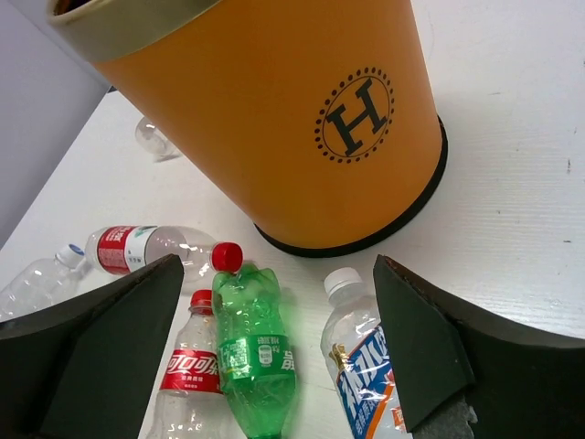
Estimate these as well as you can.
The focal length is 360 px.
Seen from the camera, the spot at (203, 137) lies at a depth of 242 millimetres.
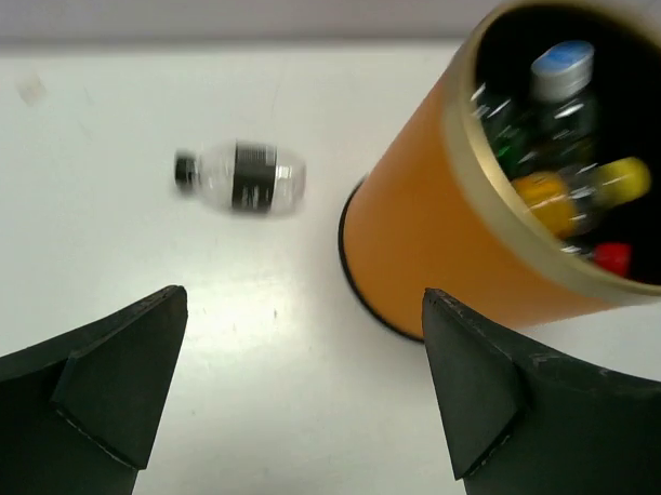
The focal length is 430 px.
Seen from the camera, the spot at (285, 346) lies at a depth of 442 millimetres.
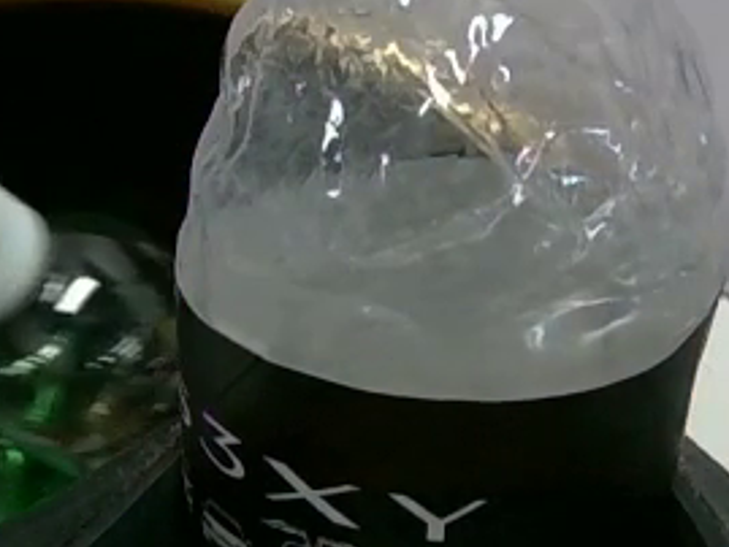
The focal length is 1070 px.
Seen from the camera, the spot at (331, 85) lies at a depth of 100 millimetres.
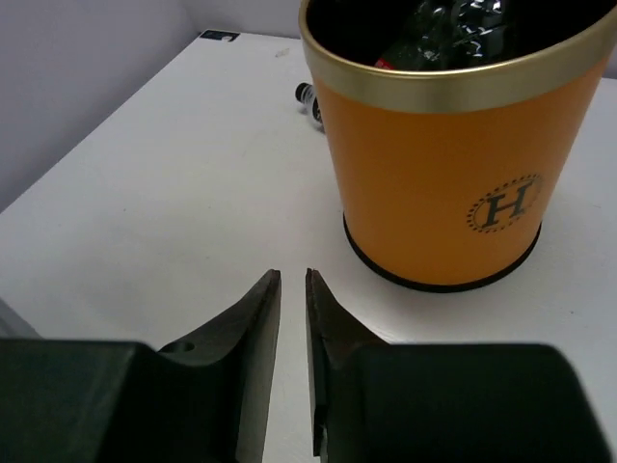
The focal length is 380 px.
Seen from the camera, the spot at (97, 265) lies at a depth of 554 millimetres.
